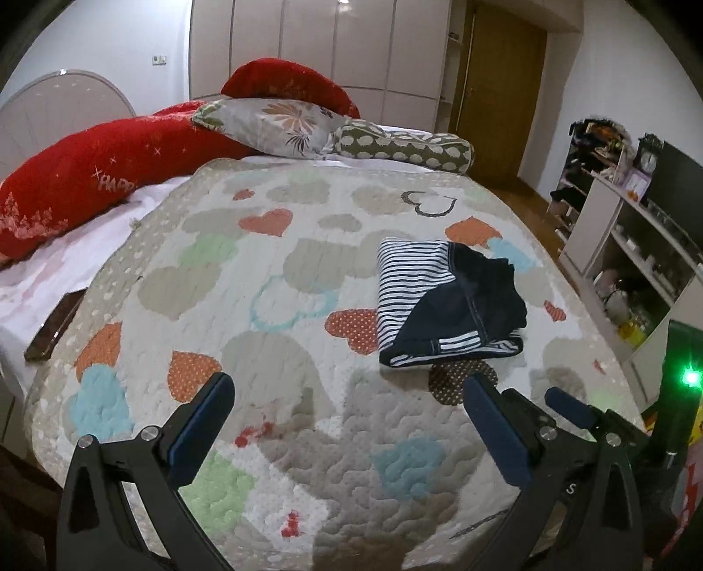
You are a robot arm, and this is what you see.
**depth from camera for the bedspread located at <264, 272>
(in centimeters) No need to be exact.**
33 centimeters

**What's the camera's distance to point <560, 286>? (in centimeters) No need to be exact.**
37 centimeters

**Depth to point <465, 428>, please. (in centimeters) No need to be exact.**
20 centimeters

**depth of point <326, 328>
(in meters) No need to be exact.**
0.28 meters

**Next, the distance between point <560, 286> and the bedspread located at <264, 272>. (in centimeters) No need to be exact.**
48 centimeters

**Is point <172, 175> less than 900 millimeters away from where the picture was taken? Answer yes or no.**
Yes

